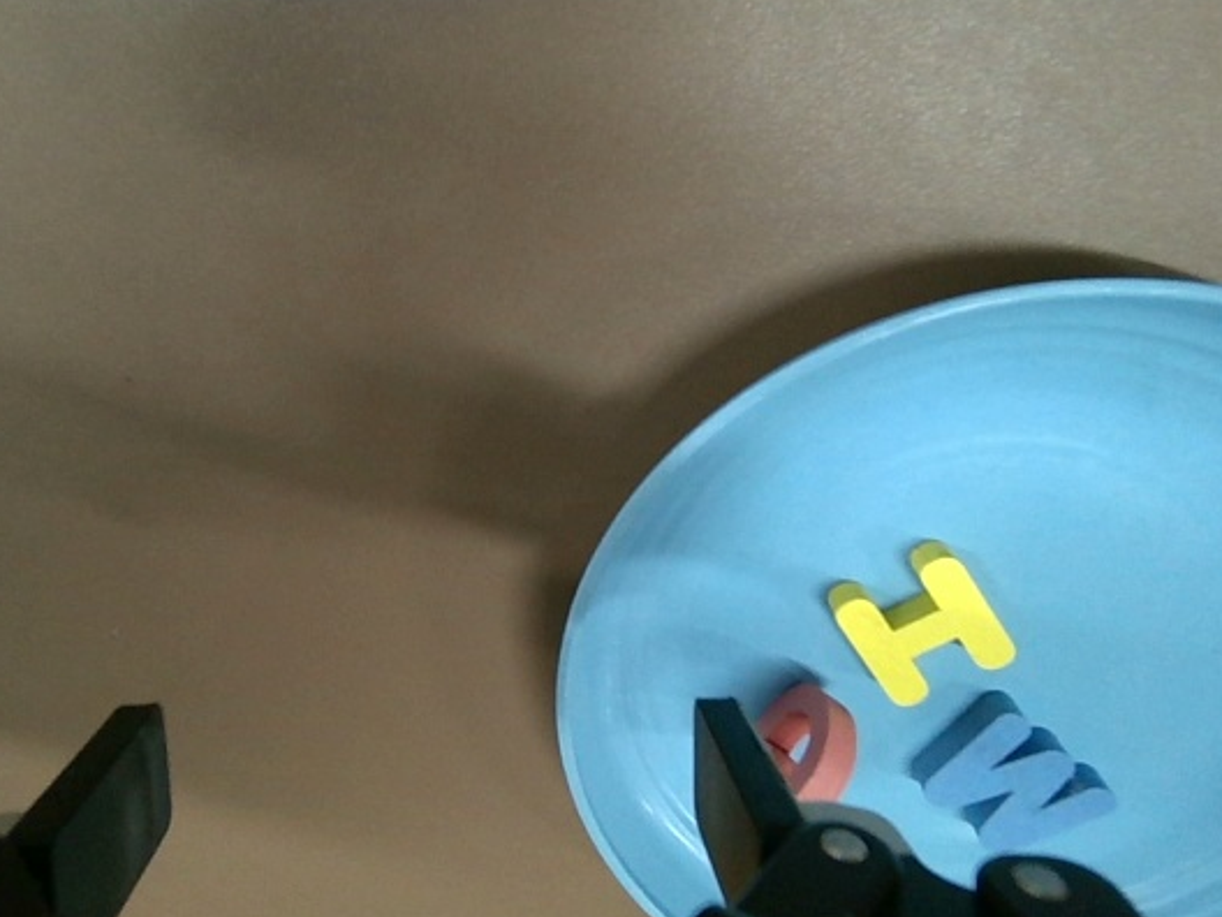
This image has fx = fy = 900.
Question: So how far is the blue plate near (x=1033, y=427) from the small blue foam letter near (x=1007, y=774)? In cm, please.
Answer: The distance is about 8.6 cm.

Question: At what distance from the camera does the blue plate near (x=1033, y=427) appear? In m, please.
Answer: Its depth is about 0.184 m.

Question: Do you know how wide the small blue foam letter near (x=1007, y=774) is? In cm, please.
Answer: Looks like 3.7 cm.

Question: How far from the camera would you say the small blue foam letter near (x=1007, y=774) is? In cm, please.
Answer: It's about 20.8 cm away.

